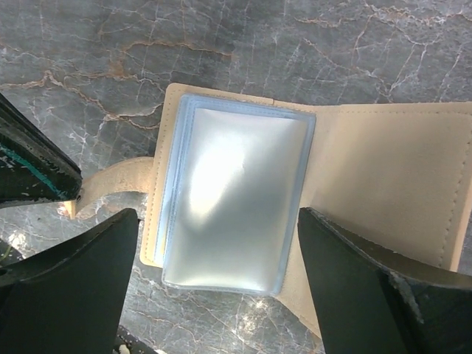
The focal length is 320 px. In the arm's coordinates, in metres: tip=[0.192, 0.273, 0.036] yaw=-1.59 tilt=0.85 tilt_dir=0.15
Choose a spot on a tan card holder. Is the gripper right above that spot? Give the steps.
Tan card holder: at (397, 155)
Where the gripper would land: (224, 209)
Offset right in the image ≈ 0.068 m
Offset up in the image ≈ 0.027 m
Image right, in the arm's axes = (cos(yaw), sin(yaw)) = (cos(-1.59), sin(-1.59)) = (-0.019, -1.000)
Image up, in the arm's axes = (-sin(yaw), cos(yaw)) = (1.000, -0.019)
Move = offset right × image right + offset up × image up = 0.068 × (-0.019, -1.000) + 0.027 × (1.000, -0.019) = (0.026, -0.069) m
Target = tip + move = (0.192, 0.273) + (0.026, -0.069) = (0.218, 0.204) m
Length of the move = √(0.026² + (-0.069)²) = 0.074 m
Lined up (within 0.02 m)? 0.074 ≥ 0.02, so no
